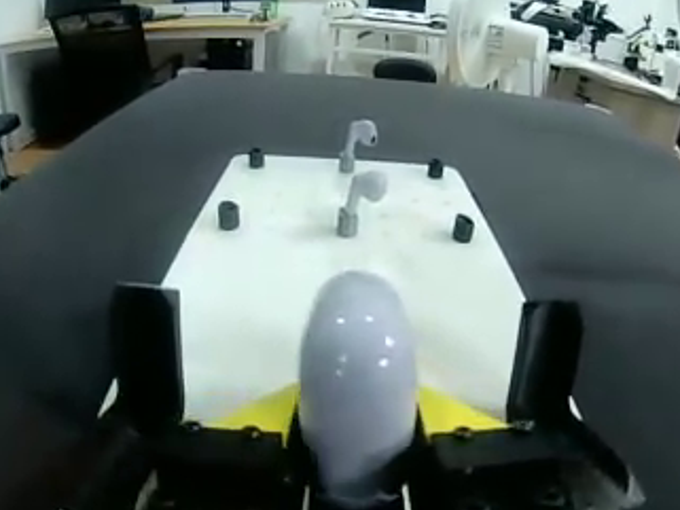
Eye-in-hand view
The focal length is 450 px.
the case at (356, 333) z distance from camera - 0.083 meters
the case at (356, 333) → the spot at (259, 1) length - 2.438 meters
the spot at (259, 1) rearward offset from the spot at (306, 244) - 1.850 meters
measured depth of the spot at (58, 144) - 2.198 meters
the spot at (202, 106) distance from lens - 0.441 meters
depth of the spot at (295, 204) - 0.250 meters
